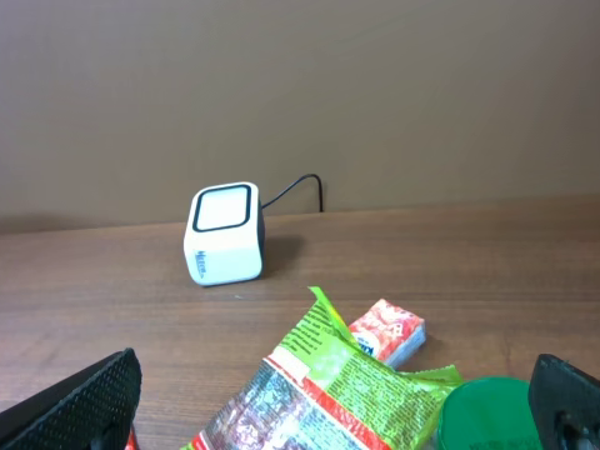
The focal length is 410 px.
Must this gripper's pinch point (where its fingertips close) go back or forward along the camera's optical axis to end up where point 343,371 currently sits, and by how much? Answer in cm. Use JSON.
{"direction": "forward", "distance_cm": 16.8}

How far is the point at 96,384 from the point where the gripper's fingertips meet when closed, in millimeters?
49

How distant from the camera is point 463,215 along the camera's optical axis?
0.56m

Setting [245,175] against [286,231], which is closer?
[286,231]

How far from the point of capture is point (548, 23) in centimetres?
46.3

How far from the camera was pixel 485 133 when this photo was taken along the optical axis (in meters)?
0.54

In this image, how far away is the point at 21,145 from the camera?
71.7cm

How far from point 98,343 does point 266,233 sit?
0.859 ft

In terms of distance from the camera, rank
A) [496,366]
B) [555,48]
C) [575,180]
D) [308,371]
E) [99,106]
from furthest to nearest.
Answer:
[99,106]
[575,180]
[555,48]
[496,366]
[308,371]

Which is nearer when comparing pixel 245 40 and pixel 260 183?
pixel 245 40

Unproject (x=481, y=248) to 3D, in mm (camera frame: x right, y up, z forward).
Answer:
(221, -28, 474)

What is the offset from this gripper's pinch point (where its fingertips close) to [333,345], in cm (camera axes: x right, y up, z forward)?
(1.5, -4.9, 18.5)

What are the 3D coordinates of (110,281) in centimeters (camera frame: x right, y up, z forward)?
(-25.0, -7.6, 56.2)

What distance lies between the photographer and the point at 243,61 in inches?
22.39

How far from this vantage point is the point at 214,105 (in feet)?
2.00

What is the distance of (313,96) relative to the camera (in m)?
0.57

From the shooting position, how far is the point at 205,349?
0.40 meters

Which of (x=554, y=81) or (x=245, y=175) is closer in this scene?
(x=554, y=81)

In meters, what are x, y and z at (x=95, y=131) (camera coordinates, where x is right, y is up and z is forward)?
(-0.324, 0.149, 0.674)

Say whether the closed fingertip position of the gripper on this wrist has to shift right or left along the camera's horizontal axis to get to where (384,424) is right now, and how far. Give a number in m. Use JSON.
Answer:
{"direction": "right", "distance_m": 0.042}

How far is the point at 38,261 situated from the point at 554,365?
0.75m

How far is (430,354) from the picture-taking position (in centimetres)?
33.9

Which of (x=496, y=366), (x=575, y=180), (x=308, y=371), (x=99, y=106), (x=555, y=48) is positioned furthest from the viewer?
(x=99, y=106)

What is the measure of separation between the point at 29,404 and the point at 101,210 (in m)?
0.74

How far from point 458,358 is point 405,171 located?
32.5 cm

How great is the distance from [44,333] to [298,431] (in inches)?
14.36

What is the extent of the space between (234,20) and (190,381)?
17.62 inches
